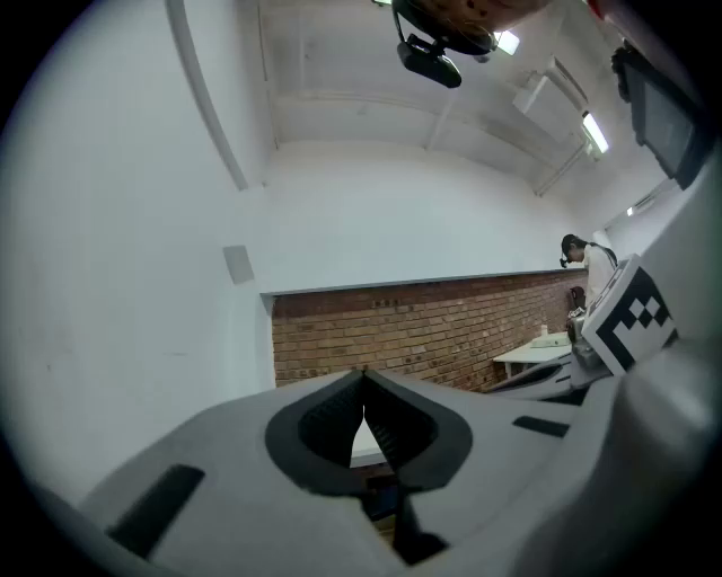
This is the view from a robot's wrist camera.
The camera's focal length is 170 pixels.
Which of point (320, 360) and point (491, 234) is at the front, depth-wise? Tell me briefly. Point (320, 360) is closer.
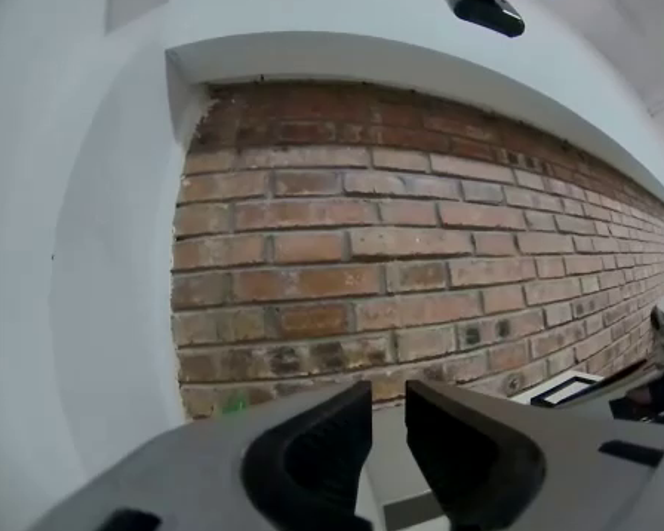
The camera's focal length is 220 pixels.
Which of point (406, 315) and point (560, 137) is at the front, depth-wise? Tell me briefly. Point (406, 315) is closer.
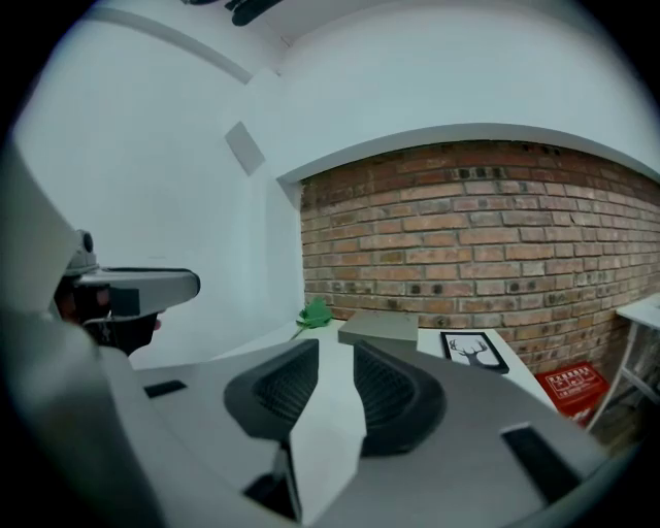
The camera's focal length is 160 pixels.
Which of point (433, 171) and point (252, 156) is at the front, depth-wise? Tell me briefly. Point (433, 171) is closer.
